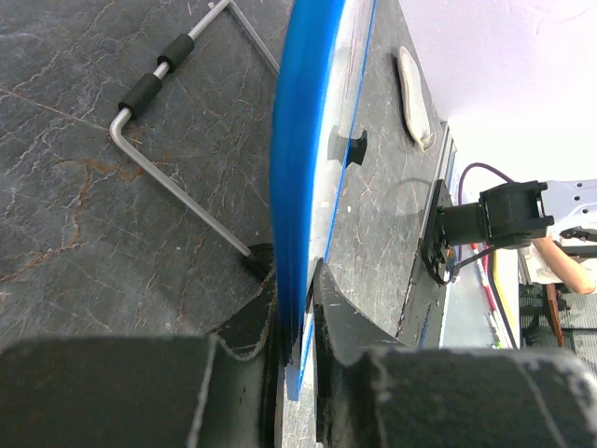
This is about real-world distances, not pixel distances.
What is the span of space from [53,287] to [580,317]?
3.031 metres

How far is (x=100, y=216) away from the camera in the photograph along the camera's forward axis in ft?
0.537

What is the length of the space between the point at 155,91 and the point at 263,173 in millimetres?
91

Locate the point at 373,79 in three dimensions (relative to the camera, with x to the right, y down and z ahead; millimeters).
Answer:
(89, -187, 470)

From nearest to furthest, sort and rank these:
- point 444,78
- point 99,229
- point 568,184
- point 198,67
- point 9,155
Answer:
point 9,155
point 99,229
point 198,67
point 568,184
point 444,78

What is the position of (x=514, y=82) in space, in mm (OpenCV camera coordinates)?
(403, -273, 695)

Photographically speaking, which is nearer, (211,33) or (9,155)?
(9,155)

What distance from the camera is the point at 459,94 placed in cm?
74.0

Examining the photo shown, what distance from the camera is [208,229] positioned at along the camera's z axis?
0.699 feet

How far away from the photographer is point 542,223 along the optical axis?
46.7cm

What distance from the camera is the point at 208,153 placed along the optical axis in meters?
0.222

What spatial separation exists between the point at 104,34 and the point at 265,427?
194 millimetres

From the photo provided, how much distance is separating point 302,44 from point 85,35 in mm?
162

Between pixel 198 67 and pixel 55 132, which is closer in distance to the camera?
pixel 55 132

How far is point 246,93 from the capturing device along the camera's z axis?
0.260 m

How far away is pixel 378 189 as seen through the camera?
0.425 m

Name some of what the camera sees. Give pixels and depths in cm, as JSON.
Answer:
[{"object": "whiteboard", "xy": [297, 141], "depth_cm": 6.6}]

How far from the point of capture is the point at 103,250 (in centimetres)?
16.3
